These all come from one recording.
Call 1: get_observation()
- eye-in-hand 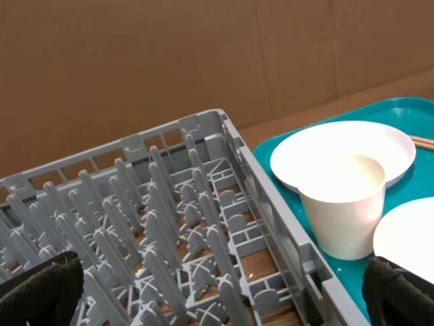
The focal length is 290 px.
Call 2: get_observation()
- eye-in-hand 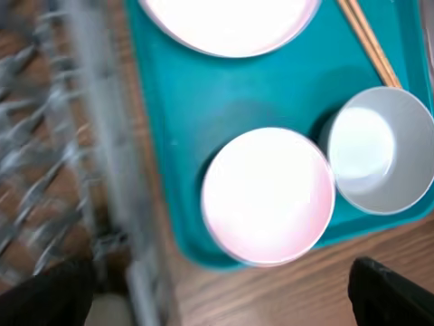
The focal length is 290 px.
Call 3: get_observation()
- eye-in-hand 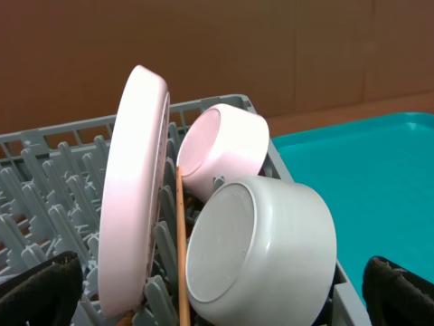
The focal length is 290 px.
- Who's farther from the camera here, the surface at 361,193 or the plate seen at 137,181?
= surface at 361,193
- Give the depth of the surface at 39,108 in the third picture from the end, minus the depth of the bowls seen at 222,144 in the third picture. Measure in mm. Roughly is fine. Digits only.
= 282
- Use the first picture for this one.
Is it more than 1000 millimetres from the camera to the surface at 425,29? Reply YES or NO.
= NO
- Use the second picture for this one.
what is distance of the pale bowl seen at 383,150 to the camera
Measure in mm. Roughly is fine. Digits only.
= 322
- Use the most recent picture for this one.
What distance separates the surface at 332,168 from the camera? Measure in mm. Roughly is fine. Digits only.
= 416
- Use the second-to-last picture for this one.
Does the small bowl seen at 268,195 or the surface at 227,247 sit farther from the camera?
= small bowl seen at 268,195
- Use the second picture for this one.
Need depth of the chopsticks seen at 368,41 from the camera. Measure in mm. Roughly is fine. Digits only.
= 315
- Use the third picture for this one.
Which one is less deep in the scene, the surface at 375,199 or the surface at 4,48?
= surface at 375,199
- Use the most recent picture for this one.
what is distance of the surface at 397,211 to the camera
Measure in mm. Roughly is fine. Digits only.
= 322
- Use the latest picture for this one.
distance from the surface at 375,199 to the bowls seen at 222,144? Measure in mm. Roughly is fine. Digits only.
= 205
